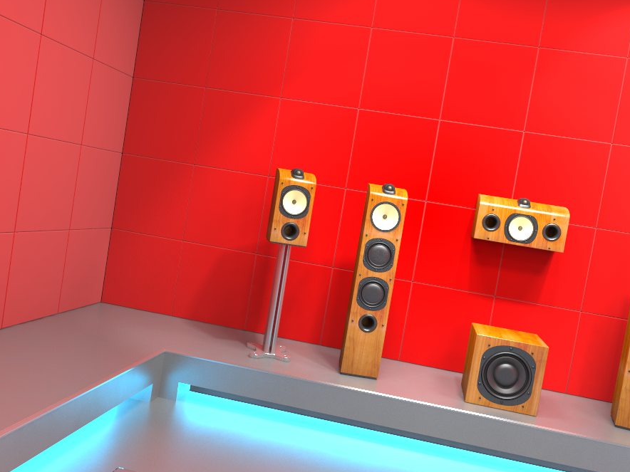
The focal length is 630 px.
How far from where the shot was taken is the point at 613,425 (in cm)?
325

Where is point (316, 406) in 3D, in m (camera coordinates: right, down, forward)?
(0.01, 0.86, 3.19)

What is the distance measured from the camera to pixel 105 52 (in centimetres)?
376

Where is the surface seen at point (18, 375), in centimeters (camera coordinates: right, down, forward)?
(-122, 57, 262)

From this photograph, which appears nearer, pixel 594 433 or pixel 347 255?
pixel 594 433

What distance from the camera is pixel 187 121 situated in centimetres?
409

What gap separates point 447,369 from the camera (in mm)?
3855

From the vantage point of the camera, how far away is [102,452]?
260cm

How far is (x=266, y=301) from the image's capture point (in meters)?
4.04

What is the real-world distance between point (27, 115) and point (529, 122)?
9.05 ft

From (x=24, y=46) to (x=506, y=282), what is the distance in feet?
9.51

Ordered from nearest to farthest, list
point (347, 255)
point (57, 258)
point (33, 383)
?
point (33, 383)
point (57, 258)
point (347, 255)

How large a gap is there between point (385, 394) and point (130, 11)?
9.13ft

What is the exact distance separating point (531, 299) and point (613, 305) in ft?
1.53

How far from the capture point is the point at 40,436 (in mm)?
2278

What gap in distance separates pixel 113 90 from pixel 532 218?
2.63 m

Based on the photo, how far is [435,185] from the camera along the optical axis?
3.83 metres

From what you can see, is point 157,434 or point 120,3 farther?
point 120,3

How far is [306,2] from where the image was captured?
3.93 metres

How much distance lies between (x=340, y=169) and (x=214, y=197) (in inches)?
32.7

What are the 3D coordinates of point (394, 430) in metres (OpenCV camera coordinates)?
(0.42, 1.02, 3.33)

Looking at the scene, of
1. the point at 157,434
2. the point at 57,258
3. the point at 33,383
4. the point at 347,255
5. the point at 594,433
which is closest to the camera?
the point at 33,383
